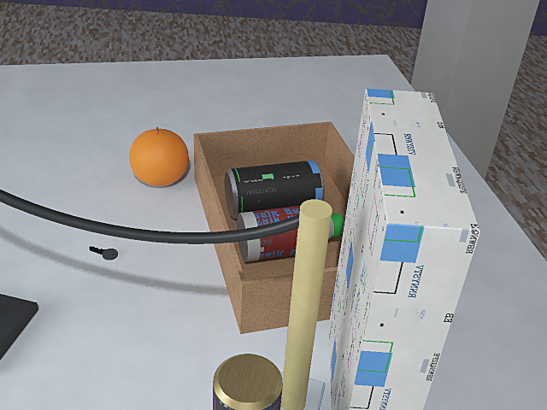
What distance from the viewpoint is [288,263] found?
78.5 centimetres

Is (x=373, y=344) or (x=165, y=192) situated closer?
(x=373, y=344)

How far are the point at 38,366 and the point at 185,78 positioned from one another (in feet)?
2.193

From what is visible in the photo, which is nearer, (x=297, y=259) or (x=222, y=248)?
(x=297, y=259)

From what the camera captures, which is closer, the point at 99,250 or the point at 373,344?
the point at 373,344

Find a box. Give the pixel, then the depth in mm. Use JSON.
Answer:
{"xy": [398, 255], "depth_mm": 404}

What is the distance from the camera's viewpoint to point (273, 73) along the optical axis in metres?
1.215

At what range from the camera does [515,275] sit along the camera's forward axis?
0.795 metres

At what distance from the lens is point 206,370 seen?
25.72 inches

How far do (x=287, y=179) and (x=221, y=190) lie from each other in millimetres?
118

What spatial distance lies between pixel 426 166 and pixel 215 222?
377 millimetres

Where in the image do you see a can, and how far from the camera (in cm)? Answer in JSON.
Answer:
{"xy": [273, 186], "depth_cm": 81.7}

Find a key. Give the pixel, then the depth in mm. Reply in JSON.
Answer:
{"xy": [105, 253], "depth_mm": 781}

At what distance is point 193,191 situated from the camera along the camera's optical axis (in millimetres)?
897

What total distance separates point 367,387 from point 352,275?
9.4cm

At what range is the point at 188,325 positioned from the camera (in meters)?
0.700

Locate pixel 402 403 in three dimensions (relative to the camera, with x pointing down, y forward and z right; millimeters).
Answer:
(153, 493, 99)

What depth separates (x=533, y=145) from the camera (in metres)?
2.347

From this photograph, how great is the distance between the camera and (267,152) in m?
0.923

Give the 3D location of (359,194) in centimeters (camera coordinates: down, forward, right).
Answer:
(-0.9, 52.7, 7.1)
